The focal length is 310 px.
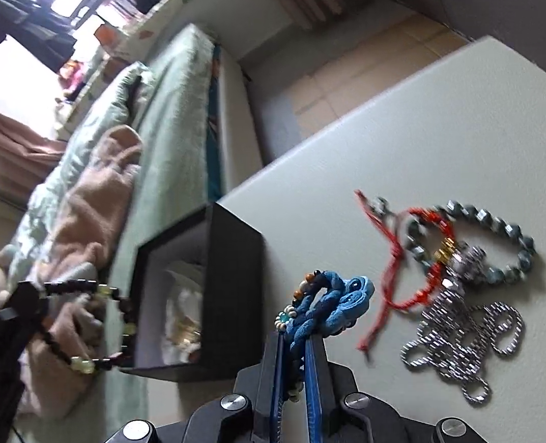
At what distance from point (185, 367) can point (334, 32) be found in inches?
60.33

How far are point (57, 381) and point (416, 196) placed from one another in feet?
1.585

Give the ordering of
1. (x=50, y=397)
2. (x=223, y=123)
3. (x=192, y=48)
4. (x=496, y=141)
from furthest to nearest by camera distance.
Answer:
1. (x=192, y=48)
2. (x=223, y=123)
3. (x=50, y=397)
4. (x=496, y=141)

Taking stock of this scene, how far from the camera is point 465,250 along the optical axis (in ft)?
0.473

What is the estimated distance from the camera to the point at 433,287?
148 millimetres

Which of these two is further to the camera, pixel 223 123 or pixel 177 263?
pixel 223 123

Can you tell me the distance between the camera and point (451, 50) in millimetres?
795

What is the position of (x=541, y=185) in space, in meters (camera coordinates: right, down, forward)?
(0.152, -0.027, 0.131)

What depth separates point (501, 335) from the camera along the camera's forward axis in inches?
4.58

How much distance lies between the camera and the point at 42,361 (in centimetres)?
31.7

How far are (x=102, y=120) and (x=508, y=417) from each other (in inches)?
37.57

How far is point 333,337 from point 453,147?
148 mm

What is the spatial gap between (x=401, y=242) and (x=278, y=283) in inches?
3.69

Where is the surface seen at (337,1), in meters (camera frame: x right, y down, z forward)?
(0.282, -1.075, 1.218)

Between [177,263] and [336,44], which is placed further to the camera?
[336,44]

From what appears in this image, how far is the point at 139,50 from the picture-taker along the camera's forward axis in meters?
1.380

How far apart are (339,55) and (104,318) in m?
1.238

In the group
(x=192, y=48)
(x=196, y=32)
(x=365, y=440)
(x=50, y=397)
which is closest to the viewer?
(x=365, y=440)

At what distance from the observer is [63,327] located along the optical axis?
327 mm

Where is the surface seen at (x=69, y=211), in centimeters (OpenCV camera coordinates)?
(-38.0, -3.2, 50.1)

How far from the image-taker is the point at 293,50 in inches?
55.68

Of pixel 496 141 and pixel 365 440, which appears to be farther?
pixel 496 141

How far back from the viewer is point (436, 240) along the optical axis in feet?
0.533
